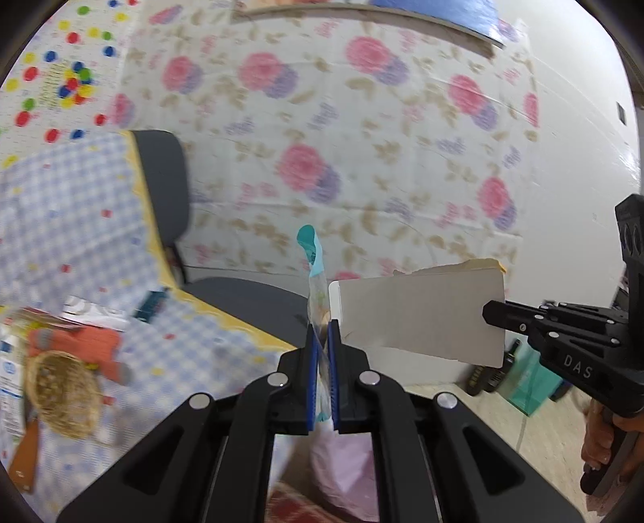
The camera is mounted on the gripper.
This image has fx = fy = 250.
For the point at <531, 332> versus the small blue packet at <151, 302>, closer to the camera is the point at <531, 332>.
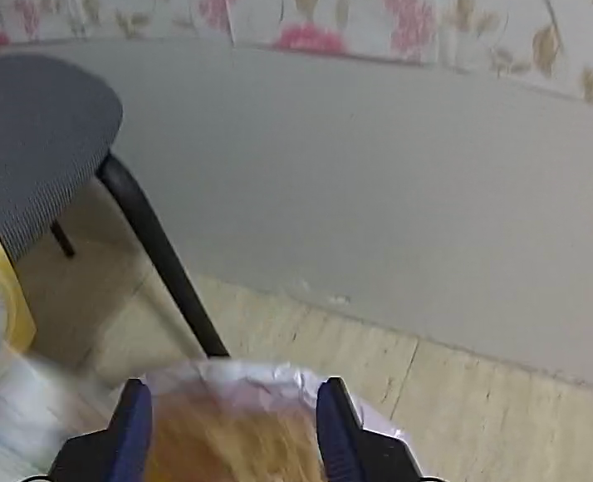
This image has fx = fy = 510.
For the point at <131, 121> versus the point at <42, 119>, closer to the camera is the point at <42, 119>.
